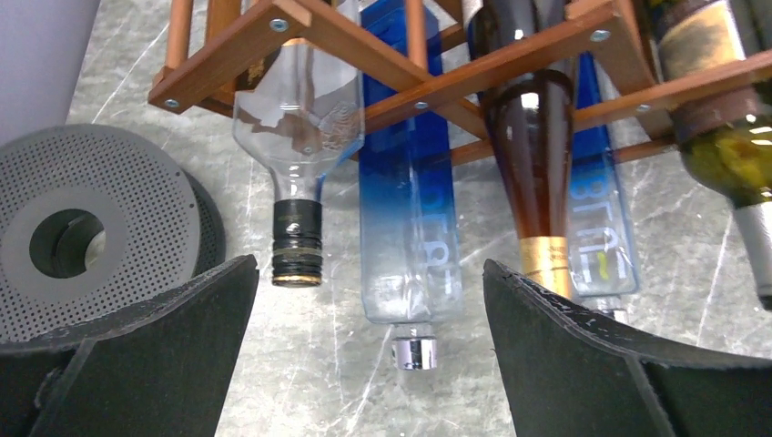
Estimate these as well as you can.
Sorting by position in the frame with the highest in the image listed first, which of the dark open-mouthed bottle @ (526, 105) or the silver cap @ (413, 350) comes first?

the dark open-mouthed bottle

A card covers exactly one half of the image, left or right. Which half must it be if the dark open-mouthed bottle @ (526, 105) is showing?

left

